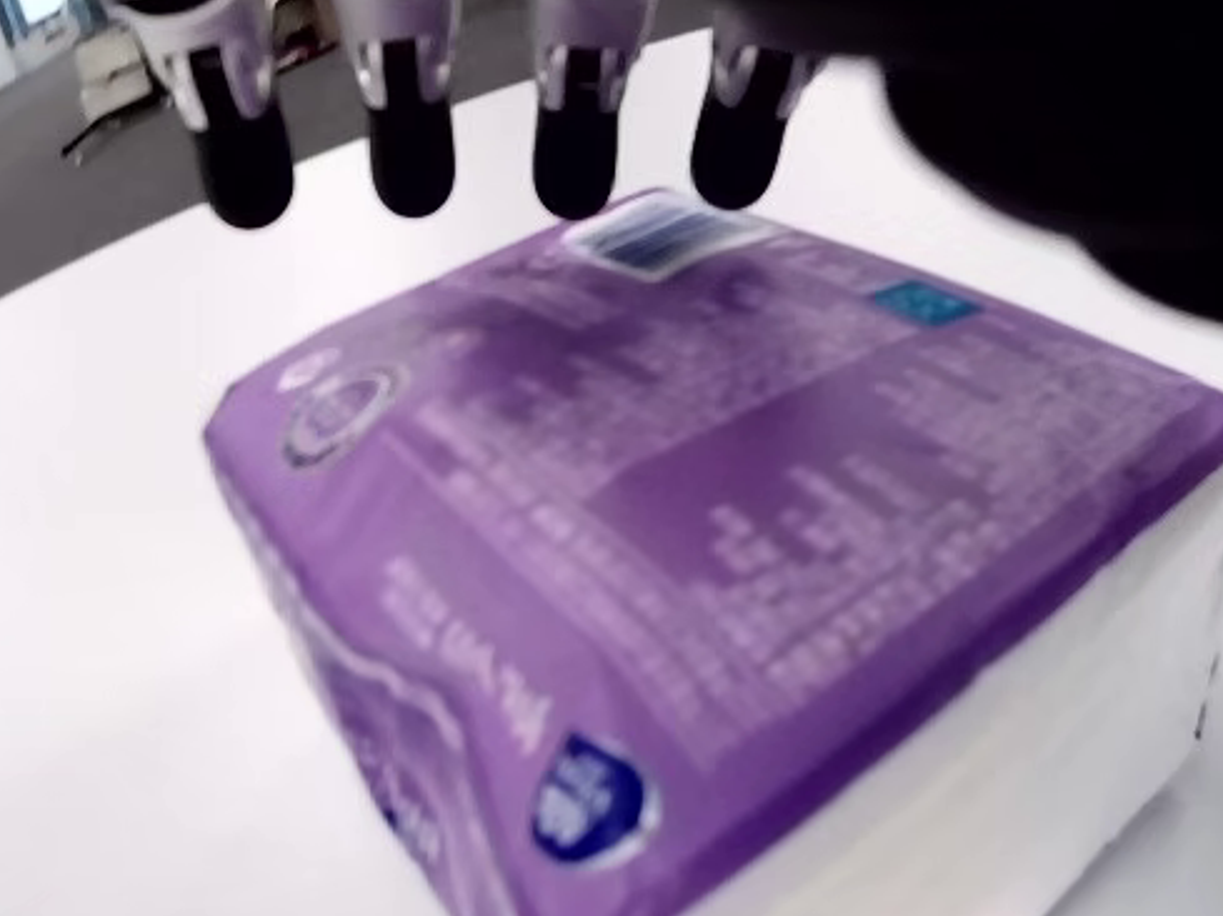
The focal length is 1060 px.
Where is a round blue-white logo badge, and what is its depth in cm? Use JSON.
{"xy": [591, 799], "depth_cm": 8.2}
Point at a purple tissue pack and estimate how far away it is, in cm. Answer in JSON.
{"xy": [756, 619], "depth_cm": 9.1}
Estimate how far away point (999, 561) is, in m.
0.090
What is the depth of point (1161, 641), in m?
0.106
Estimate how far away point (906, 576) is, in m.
0.091
